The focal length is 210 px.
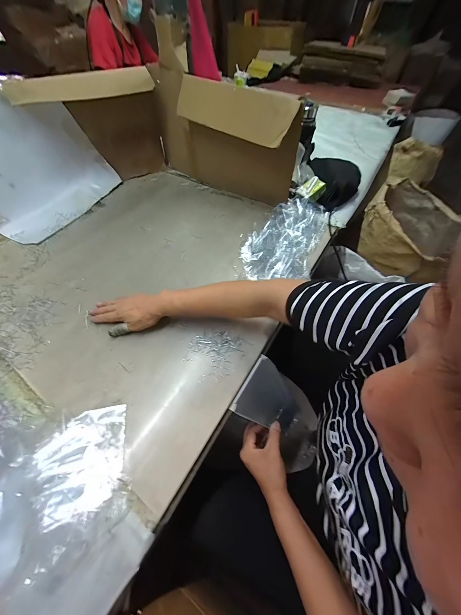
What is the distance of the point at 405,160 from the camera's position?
4.028 feet

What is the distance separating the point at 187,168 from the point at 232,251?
1.714 feet

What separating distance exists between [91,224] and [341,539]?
2.826 ft

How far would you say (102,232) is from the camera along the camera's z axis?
610mm

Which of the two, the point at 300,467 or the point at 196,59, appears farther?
the point at 300,467

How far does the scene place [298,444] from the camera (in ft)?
3.150

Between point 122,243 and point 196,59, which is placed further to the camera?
point 196,59

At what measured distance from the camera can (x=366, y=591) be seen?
21.0 centimetres

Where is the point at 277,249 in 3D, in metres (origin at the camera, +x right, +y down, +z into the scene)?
(0.119, -0.147, 0.532)

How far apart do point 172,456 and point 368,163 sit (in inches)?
59.09

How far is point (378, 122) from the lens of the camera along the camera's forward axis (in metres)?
1.244

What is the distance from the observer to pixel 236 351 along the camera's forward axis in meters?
0.408

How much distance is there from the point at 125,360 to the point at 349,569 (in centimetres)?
42.1

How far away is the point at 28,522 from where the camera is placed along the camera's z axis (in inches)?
10.84

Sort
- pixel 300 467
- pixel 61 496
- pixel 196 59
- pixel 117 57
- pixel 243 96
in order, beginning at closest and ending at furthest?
pixel 61 496 → pixel 243 96 → pixel 196 59 → pixel 300 467 → pixel 117 57

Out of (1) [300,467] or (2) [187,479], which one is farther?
(1) [300,467]

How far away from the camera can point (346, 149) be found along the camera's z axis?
1084 mm

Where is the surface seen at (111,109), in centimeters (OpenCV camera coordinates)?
(-35.7, -59.5, 63.2)

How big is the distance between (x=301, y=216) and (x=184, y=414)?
587mm

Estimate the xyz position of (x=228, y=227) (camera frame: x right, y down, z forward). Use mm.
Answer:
(-6, -238, 623)

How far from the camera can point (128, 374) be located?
0.389 metres

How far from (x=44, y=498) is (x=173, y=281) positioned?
16.32 inches

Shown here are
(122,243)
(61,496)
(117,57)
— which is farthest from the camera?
(117,57)
